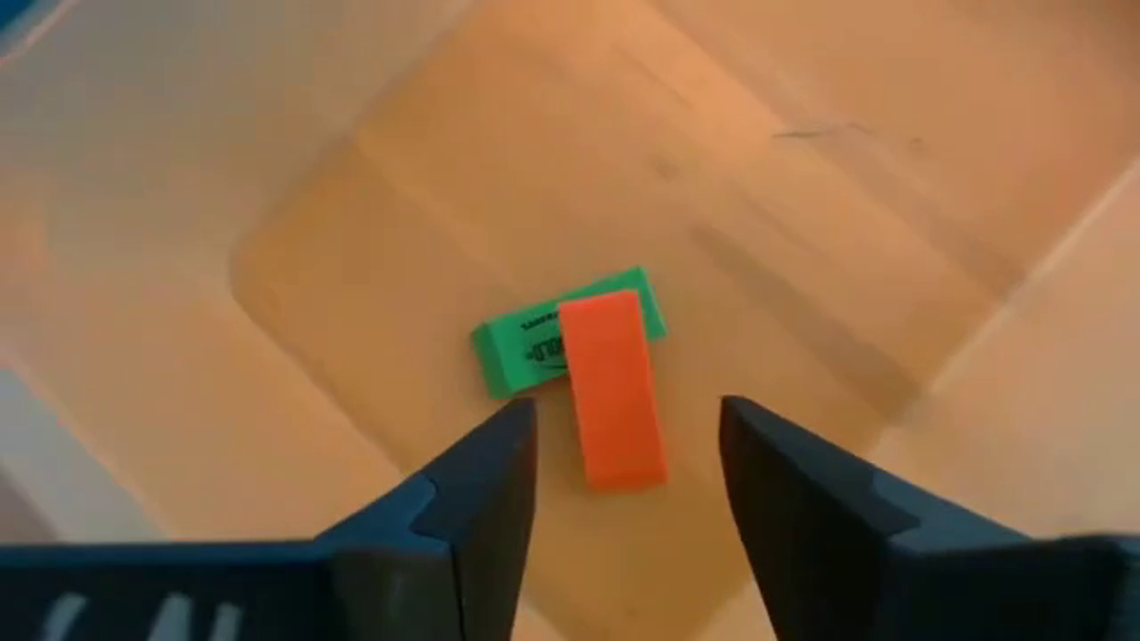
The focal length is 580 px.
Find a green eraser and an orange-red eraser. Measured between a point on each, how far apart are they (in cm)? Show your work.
Green eraser: at (517, 339), depth ≈ 14.9 cm
Orange-red eraser: at (602, 328), depth ≈ 14.3 cm
Gap across the image ≈ 2.2 cm
Depth gap = 14.9 − 14.3 = 0.6 cm
Total distance = √(gap across the image² + depth gap²) = √(2.2² + 0.6²) = 2.3 cm
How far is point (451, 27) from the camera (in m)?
0.173
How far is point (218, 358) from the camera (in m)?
0.164
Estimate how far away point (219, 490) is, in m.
0.159
